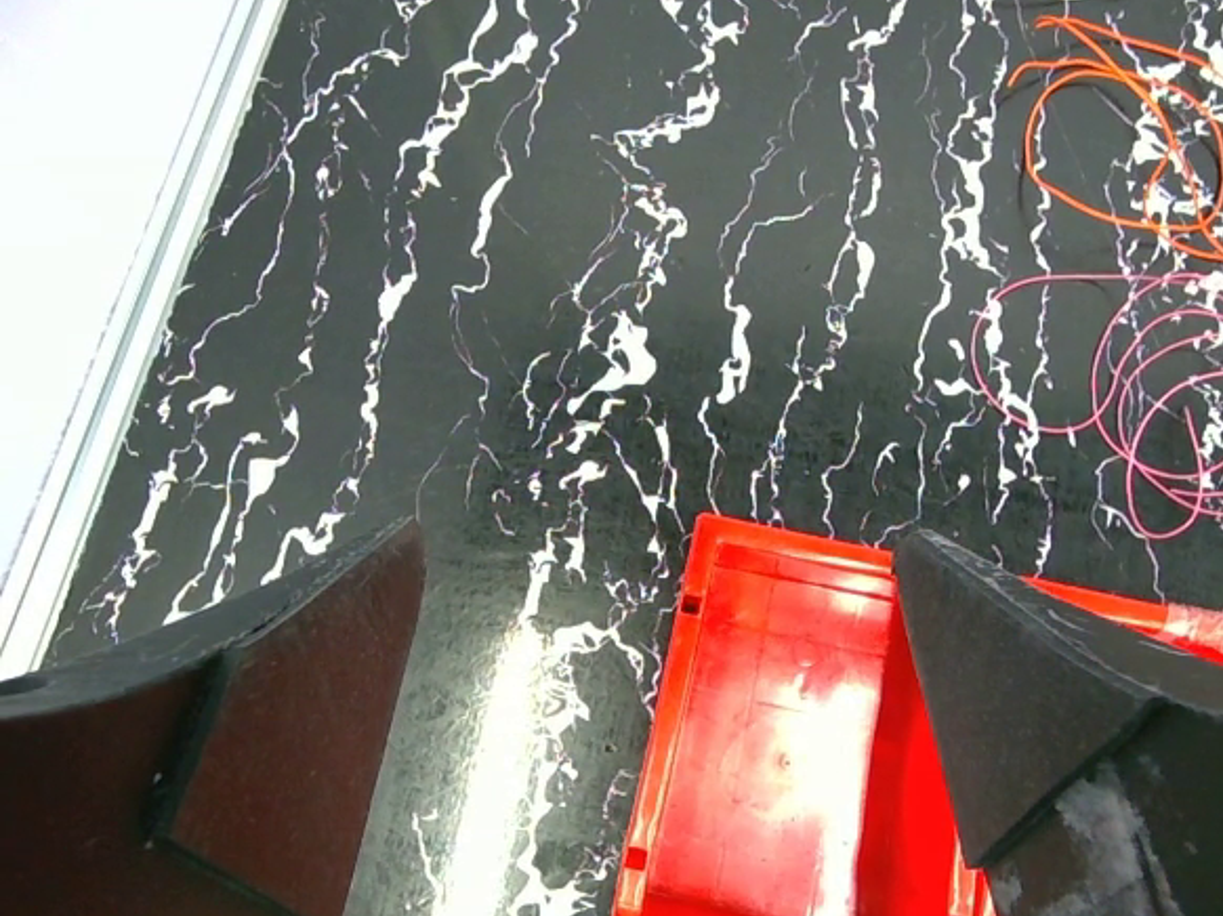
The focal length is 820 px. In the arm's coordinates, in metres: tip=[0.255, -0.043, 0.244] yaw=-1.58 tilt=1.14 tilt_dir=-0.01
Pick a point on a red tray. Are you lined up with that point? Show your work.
Red tray: pixel (759, 839)
Spot straight below the gripper: (668, 623)
Gap right in the picture ≈ 0.041 m
Gap up in the picture ≈ -0.092 m
Picture right, in the arm's axes = (cos(yaw), sin(yaw)) = (cos(-1.58), sin(-1.58)) = (-0.009, -1.000)
Picture up, in the arm's axes = (-sin(yaw), cos(yaw)) = (1.000, -0.009)
Move = gap right × picture right + gap up × picture up = 0.041 × (-0.009, -1.000) + (-0.092) × (1.000, -0.009) = (-0.092, -0.040) m
Target = tip + move = (0.255, -0.043) + (-0.092, -0.040) = (0.163, -0.083) m
Distance to move = √((-0.092)² + (-0.040)²) = 0.100 m
Lined up (within 0.02 m)? 0.100 ≥ 0.02, so no
